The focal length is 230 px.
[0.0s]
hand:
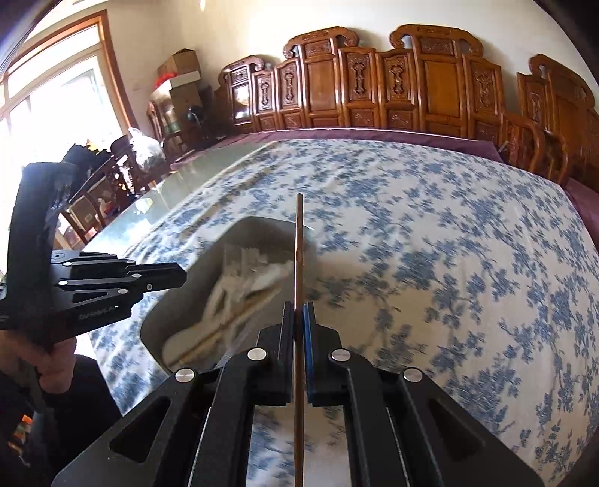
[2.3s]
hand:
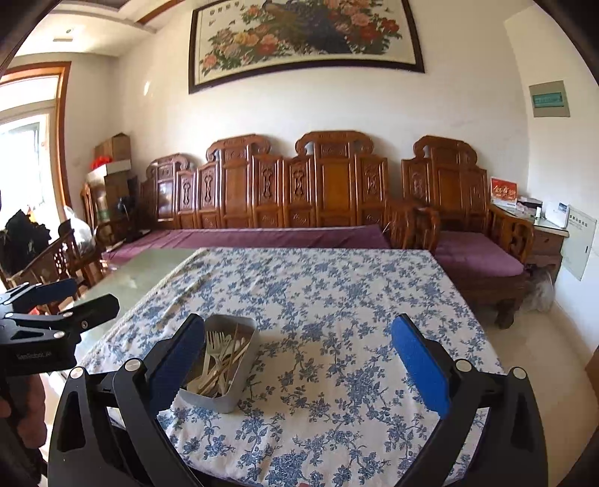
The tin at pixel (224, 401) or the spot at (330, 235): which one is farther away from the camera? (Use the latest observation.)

spot at (330, 235)

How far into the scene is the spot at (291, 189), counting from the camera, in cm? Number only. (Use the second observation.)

152.3

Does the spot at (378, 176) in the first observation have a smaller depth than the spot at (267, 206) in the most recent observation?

yes

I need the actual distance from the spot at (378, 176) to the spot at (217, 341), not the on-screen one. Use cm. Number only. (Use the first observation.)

40.2

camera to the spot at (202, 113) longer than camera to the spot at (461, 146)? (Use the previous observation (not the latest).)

yes

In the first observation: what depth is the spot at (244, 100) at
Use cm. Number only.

148.7

